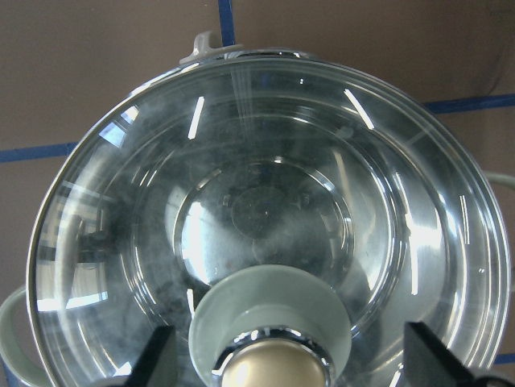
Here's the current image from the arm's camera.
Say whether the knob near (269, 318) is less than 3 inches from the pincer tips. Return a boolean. True
